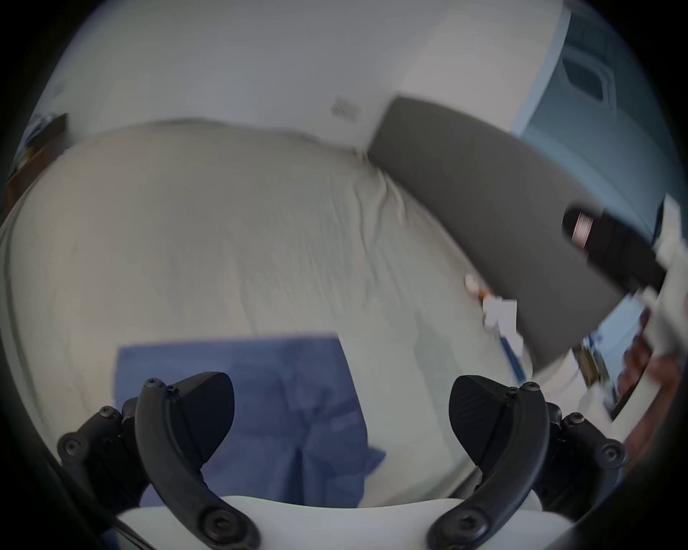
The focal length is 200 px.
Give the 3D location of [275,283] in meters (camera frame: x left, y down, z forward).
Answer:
(0.101, 0.010, 0.287)

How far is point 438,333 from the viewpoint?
0.36 metres

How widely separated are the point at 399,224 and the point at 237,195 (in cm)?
47.9

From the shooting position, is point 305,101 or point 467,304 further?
point 305,101

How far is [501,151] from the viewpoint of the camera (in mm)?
491

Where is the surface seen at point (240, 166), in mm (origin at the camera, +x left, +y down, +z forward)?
(301, -320, 491)

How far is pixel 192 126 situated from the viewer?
2.065 ft

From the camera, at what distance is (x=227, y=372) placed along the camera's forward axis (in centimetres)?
17.8

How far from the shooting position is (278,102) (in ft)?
2.74

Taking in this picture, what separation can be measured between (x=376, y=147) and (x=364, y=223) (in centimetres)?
92.6

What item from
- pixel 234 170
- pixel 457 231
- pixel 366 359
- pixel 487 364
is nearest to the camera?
pixel 366 359

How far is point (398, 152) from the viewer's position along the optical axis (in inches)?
37.95

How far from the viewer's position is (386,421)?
0.697 feet

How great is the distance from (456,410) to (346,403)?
0.17 meters

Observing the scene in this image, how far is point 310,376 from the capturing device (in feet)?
0.72

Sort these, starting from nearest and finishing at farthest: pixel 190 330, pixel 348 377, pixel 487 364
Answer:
pixel 190 330, pixel 348 377, pixel 487 364

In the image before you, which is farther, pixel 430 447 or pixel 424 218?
pixel 424 218

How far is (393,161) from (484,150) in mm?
545

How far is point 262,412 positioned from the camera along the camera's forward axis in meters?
0.17

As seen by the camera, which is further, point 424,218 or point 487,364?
point 424,218

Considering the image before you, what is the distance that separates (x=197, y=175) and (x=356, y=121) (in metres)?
1.10

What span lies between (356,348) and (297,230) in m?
0.25

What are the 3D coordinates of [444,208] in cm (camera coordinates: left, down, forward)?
(-41.4, -27.9, 74.9)
